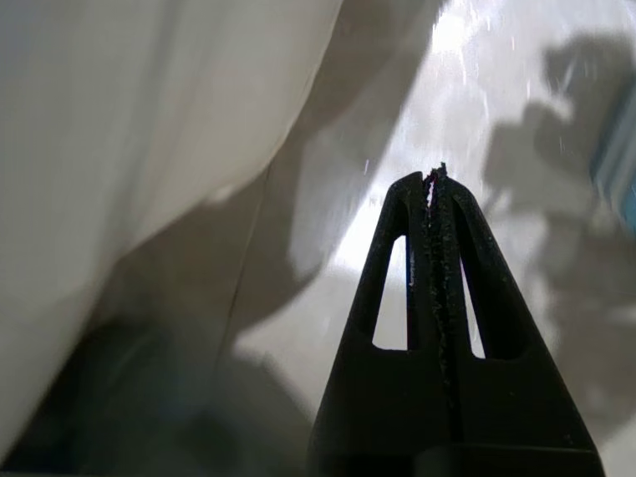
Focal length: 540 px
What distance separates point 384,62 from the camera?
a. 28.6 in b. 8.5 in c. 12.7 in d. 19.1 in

d

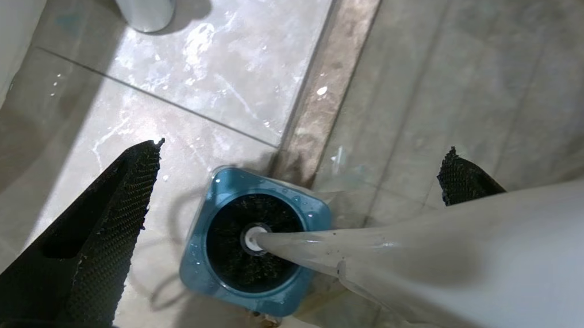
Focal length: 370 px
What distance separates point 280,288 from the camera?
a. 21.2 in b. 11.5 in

b

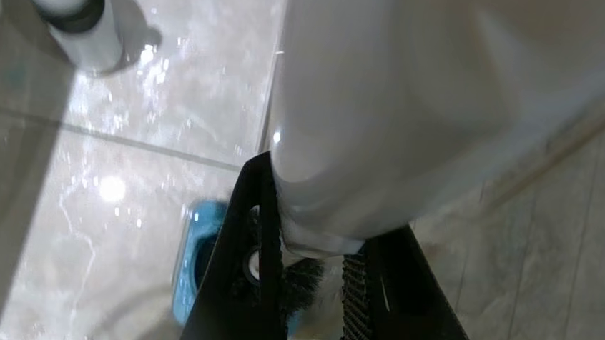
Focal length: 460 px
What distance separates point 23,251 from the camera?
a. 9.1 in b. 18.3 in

b

